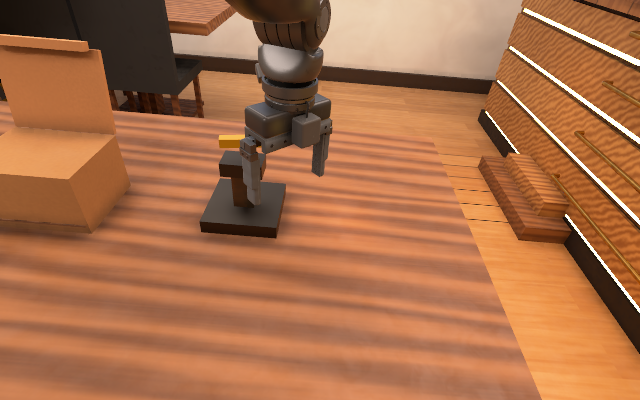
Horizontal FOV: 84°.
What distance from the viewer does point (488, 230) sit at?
74.21 inches

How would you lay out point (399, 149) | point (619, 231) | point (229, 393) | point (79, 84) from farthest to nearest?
point (619, 231), point (399, 149), point (79, 84), point (229, 393)

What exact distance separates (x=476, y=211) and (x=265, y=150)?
1832 mm

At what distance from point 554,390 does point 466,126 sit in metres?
2.109

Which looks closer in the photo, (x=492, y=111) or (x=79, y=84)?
(x=79, y=84)

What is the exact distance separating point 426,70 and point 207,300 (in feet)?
11.318

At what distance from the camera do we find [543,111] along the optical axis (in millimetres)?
2093

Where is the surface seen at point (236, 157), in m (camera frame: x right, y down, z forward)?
(-0.140, -0.071, 0.602)

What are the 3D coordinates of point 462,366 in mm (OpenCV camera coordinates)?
(182, 213, 458)

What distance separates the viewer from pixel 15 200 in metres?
0.561

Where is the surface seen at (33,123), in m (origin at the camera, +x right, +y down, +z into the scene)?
(-0.509, -0.136, 0.637)

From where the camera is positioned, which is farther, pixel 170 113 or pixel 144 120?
pixel 170 113

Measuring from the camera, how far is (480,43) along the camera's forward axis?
3272 millimetres

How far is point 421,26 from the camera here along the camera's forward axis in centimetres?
321.0

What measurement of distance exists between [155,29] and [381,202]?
1.625m

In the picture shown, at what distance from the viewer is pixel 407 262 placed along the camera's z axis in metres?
0.596

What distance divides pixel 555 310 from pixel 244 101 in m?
2.538

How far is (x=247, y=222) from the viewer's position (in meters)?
0.609

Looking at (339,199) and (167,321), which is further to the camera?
(339,199)

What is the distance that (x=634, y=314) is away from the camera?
55.26 inches

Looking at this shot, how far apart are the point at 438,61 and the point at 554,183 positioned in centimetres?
189.5

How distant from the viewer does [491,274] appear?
1640 mm

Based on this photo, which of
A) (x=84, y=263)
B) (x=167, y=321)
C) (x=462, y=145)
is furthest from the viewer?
(x=462, y=145)
